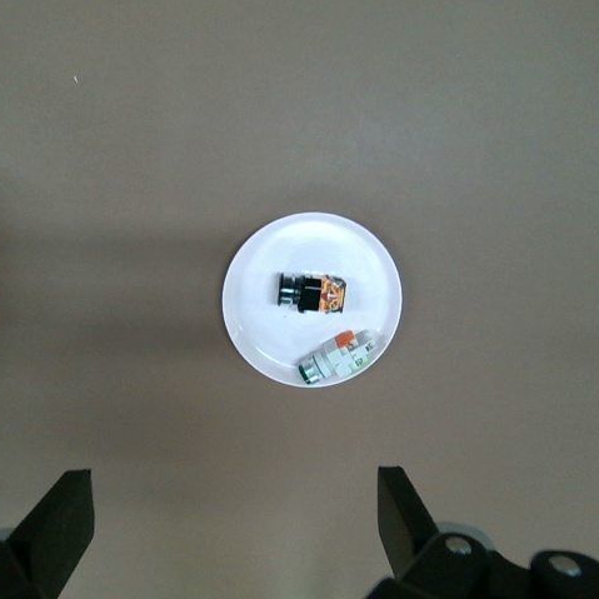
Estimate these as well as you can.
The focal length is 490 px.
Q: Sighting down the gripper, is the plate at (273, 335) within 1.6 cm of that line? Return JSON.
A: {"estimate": false}
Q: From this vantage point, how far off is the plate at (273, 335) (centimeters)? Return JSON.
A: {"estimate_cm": 52.3}
